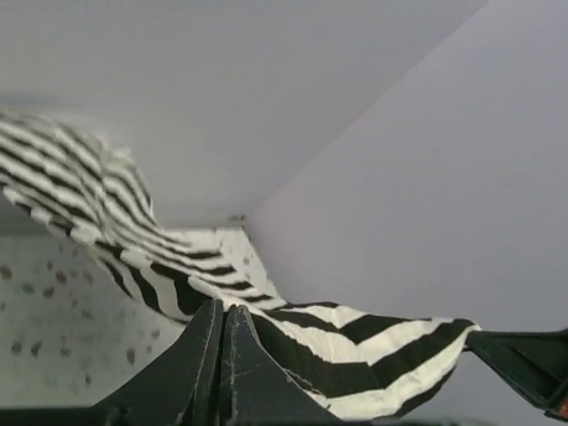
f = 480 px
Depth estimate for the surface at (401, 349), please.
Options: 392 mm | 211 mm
392 mm
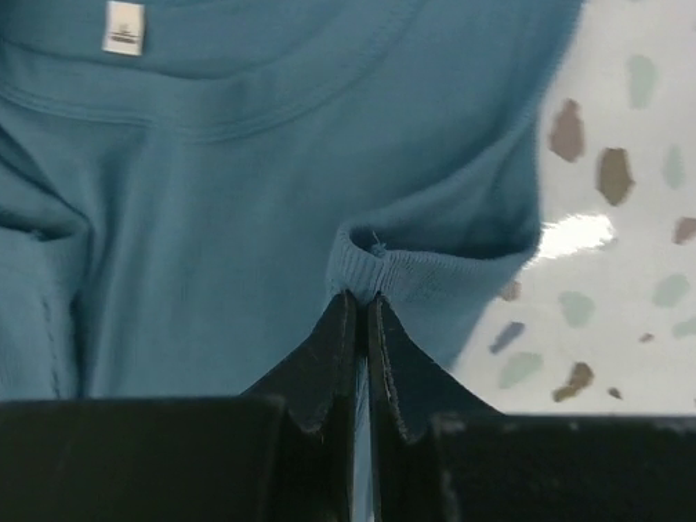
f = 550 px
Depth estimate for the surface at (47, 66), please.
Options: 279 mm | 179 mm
179 mm
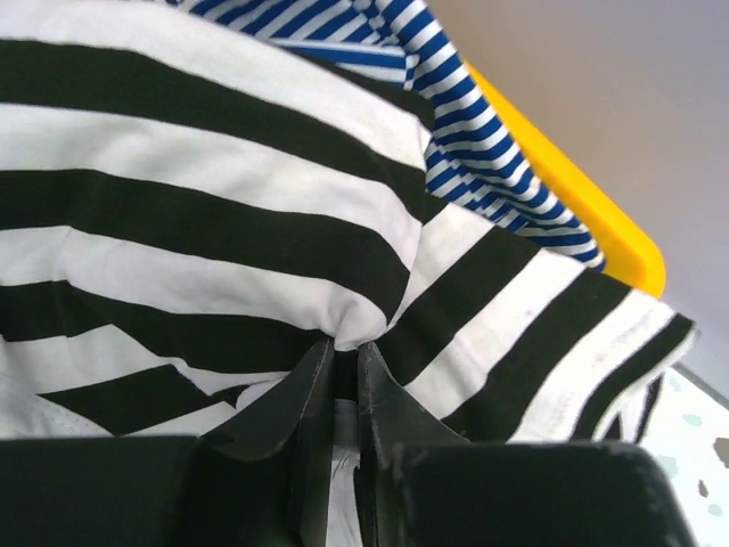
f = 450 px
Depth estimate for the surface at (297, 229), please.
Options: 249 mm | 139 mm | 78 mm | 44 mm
139 mm
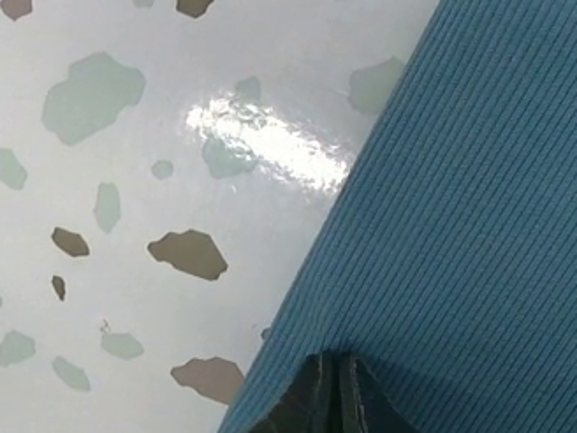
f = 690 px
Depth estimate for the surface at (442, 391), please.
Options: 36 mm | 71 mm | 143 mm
143 mm
